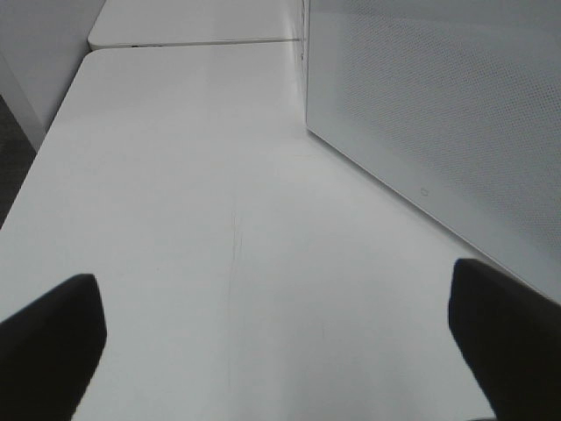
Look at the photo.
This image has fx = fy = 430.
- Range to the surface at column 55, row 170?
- Along the camera's viewing axis, the surface at column 55, row 170 is 21.0 in out.
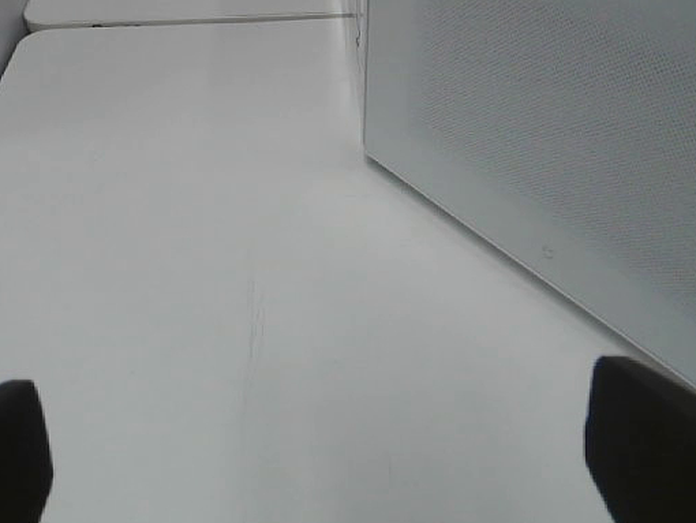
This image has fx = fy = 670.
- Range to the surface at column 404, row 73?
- Along the camera's viewing axis, the surface at column 404, row 73 is 18.3 in out.
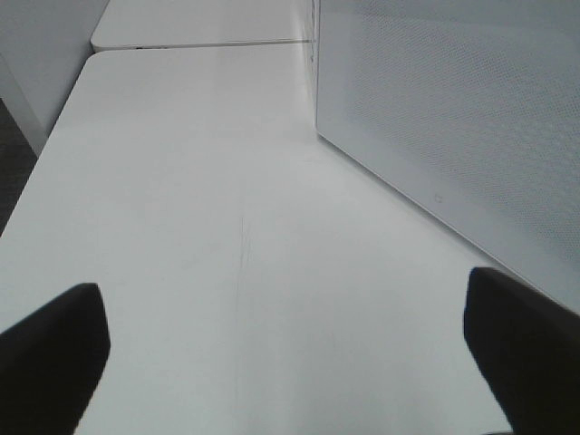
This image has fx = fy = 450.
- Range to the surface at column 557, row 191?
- Along the camera's viewing axis, the surface at column 557, row 191 is 13.1 in out.
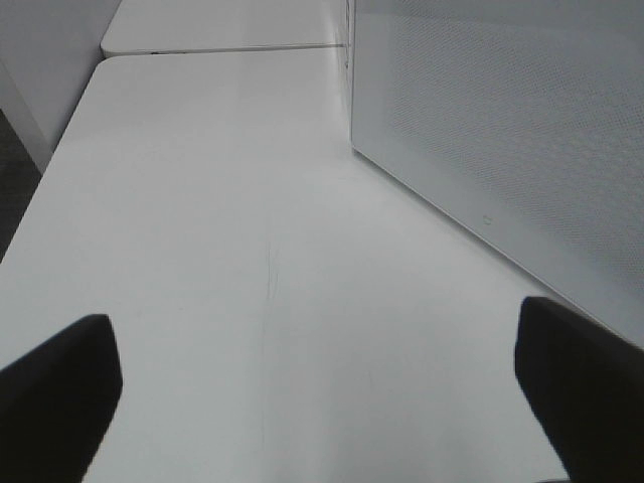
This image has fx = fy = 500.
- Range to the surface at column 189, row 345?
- Along the camera's viewing axis, the surface at column 189, row 345 is 16.0 in out.
